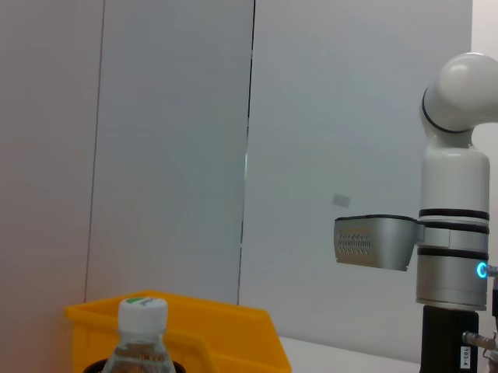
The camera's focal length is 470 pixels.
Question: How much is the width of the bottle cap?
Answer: 3.0 centimeters

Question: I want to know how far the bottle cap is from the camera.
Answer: 30.1 centimeters

